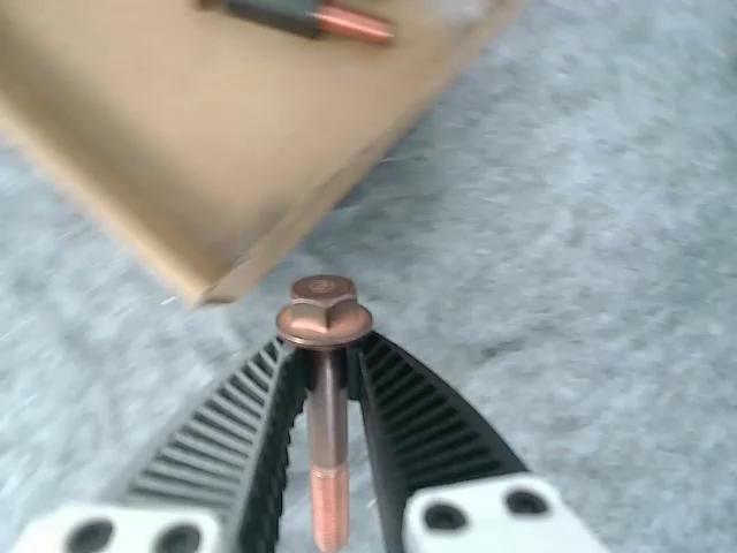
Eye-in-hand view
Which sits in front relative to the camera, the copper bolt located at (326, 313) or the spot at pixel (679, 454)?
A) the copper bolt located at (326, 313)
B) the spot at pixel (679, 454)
A
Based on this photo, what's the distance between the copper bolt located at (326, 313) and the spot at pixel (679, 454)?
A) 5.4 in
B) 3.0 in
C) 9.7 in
A
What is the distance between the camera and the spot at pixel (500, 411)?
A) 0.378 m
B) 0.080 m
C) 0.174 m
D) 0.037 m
C
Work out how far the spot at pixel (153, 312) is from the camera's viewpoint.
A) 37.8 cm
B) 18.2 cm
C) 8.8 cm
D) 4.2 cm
B
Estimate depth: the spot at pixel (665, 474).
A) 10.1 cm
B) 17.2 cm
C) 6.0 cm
B
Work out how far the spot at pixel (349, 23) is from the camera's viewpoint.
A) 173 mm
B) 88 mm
A
